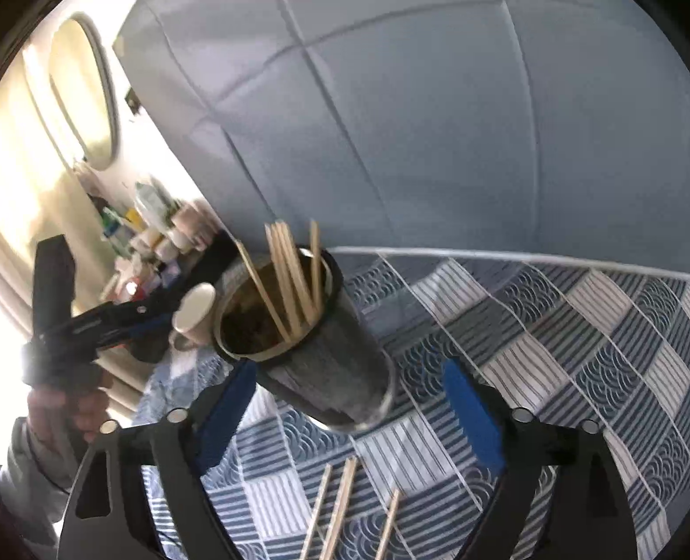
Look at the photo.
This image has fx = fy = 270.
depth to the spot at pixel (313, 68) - 8.9 inches
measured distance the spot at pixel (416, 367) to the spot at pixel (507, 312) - 4.9 inches
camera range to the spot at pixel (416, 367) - 10.9 inches
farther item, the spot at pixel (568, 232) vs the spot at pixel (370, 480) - the spot at pixel (568, 232)
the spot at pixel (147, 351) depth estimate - 16.9 inches
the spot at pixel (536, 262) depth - 11.6 inches
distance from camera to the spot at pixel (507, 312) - 10.7 inches
